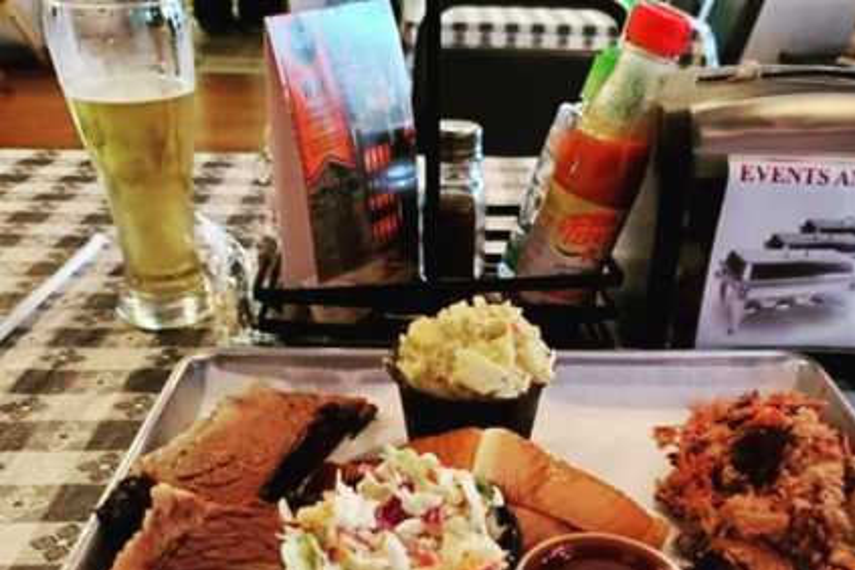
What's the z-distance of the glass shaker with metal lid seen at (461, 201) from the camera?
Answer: Approximately 74.2cm.
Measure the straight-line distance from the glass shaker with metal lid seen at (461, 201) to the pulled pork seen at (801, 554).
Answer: Around 26.9cm.
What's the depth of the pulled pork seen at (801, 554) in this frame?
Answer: 58.2cm, roughly.
